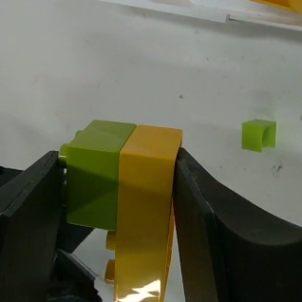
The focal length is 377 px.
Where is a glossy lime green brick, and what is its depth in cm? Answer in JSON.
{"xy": [96, 167], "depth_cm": 13.0}
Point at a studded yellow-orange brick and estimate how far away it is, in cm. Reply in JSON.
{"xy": [147, 201], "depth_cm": 13.0}
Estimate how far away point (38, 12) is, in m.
0.451
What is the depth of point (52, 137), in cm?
45.9
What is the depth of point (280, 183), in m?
0.221
